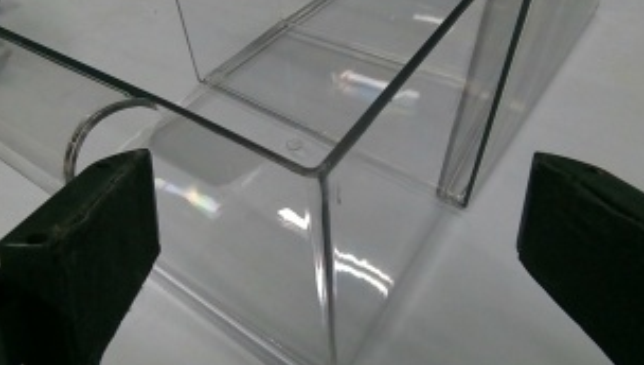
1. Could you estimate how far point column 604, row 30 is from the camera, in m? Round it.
0.27
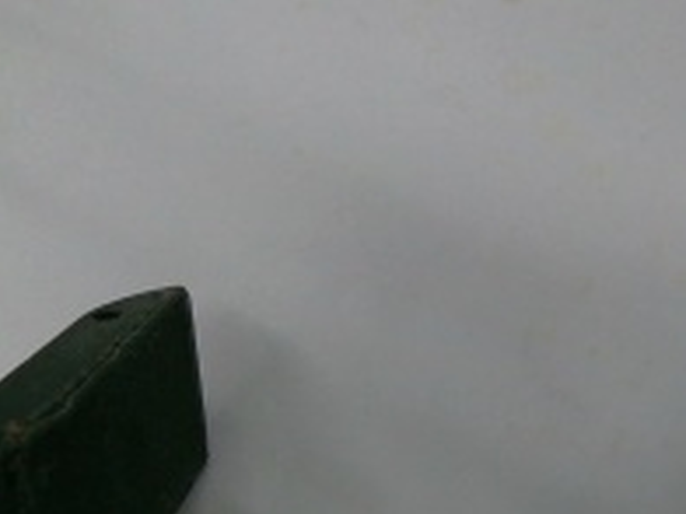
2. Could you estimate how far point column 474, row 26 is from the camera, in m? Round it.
0.14
